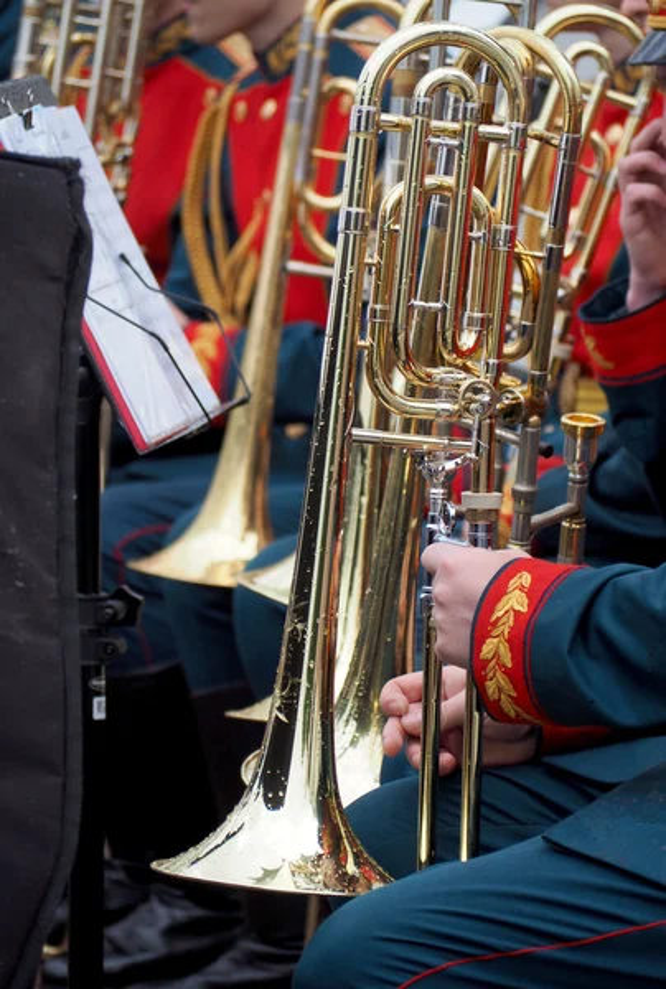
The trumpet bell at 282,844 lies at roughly 2.19 meters from the camera.
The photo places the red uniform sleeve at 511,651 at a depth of 2.04 meters.
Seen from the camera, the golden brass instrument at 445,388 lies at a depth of 2.25 meters.
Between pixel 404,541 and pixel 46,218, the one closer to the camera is pixel 46,218.
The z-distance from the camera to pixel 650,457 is 2.51 meters.
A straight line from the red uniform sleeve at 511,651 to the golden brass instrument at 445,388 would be 0.31 meters long.
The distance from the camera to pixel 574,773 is 2.22 meters.
